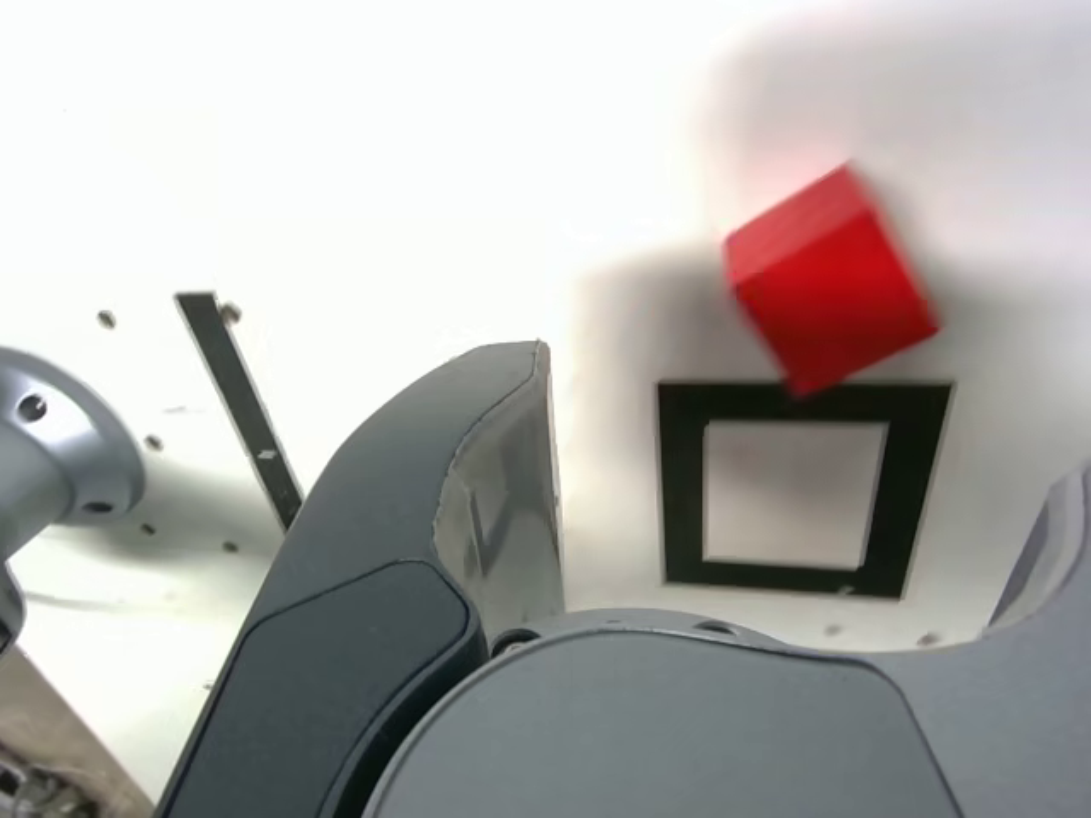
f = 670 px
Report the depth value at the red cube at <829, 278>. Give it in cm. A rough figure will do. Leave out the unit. 17
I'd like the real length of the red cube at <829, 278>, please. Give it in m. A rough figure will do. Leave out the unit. 0.05
